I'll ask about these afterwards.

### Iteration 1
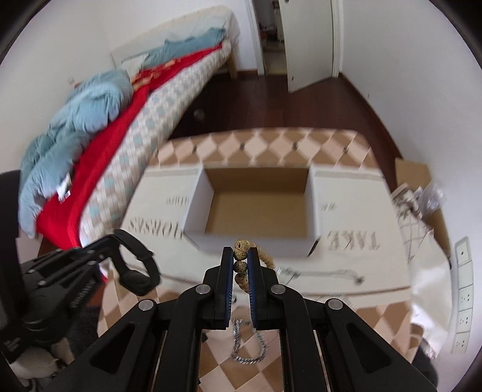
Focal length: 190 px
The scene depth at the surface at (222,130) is 121.8 centimeters.
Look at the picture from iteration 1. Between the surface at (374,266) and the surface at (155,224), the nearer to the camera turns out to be the surface at (374,266).

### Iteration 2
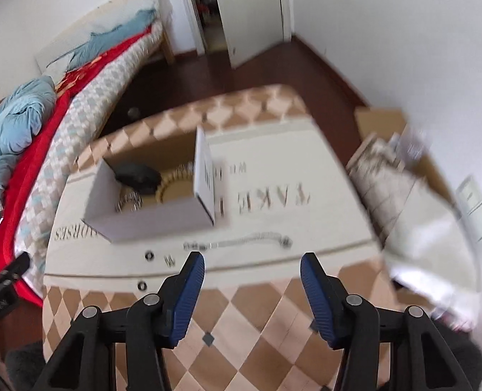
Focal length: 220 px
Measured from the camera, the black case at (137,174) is 30.2 centimeters away.
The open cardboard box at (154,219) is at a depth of 25.7 centimeters.

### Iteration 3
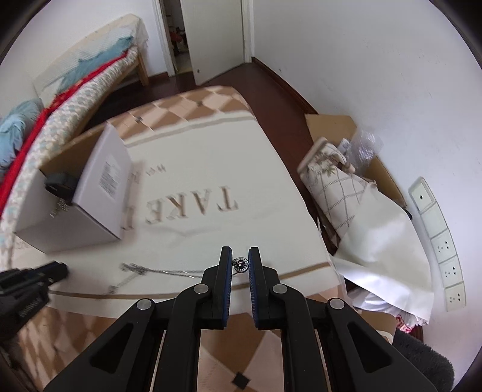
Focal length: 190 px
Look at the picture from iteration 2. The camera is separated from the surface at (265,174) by 32.0 centimeters.
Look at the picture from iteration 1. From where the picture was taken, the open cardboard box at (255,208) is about 32.2 centimeters away.
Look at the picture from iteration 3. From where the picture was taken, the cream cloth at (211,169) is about 21.0 centimeters away.
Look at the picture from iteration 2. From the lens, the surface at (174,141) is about 31.2 centimeters away.
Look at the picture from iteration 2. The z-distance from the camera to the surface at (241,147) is 36.0 centimeters.
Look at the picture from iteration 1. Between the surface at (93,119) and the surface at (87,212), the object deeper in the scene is the surface at (93,119).
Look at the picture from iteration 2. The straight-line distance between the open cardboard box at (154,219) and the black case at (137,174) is 8.9 centimeters.
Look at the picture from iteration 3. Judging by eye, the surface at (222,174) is 20.5 centimeters from the camera.
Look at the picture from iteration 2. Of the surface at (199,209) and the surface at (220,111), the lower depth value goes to the surface at (199,209).
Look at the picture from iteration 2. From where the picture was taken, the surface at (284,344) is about 19.4 centimeters away.
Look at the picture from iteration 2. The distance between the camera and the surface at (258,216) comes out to 28.5 centimeters.
